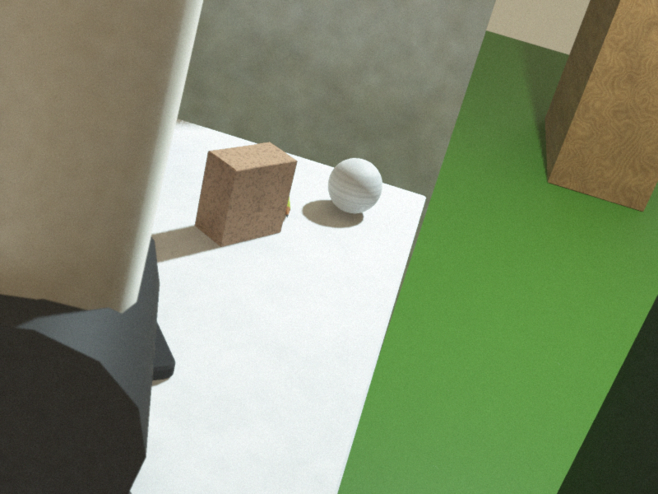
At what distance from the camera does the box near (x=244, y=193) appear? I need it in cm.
73.1 centimetres

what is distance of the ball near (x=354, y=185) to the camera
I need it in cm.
83.2 centimetres

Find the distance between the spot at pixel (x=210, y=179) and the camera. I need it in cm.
73.7 centimetres

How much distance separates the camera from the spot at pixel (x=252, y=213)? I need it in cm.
75.3 centimetres

